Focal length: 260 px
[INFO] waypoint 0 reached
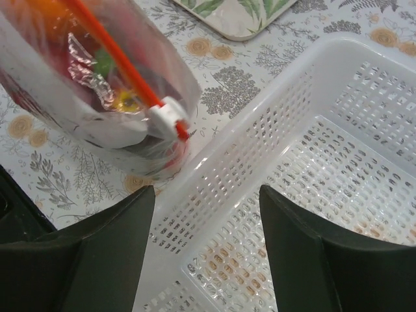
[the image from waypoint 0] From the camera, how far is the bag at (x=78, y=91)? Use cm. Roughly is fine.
roughly 14 centimetres
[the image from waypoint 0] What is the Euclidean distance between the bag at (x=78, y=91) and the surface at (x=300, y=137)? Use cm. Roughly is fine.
roughly 28 centimetres
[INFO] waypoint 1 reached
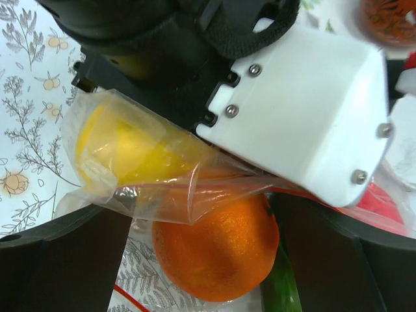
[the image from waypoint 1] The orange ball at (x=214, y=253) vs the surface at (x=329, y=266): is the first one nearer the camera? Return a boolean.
false
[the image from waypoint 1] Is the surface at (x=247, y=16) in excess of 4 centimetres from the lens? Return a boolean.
true
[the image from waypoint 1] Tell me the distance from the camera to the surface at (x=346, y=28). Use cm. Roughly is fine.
roughly 25 centimetres
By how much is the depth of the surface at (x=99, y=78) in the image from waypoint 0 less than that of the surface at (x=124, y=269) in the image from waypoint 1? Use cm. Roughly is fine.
4 centimetres
